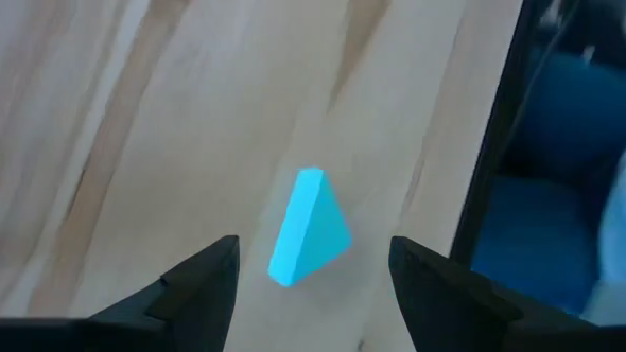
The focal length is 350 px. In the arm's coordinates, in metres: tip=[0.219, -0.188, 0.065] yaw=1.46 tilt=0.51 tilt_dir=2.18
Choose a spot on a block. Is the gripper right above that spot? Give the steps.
Block: at (308, 229)
Spot straight below the gripper: (243, 224)
Gap right in the picture ~ 0.025 m
Gap up in the picture ~ 0.000 m
Picture right, in the arm's axes = (cos(yaw), sin(yaw)) = (cos(1.46), sin(1.46)) = (0.111, 0.994)
Picture up, in the arm's axes = (-sin(yaw), cos(yaw)) = (-0.994, 0.111)
Move = gap right * picture right + gap up * picture up = 0.025 * (0.111, 0.994) + 0.000 * (-0.994, 0.111) = (0.003, 0.025) m
Target = tip + move = (0.219, -0.188) + (0.003, 0.025) = (0.222, -0.163) m
Distance to move = sqrt(0.003**2 + 0.025**2) = 0.025 m
Lined up (within 0.02 m)? 0.025 >= 0.02, so no
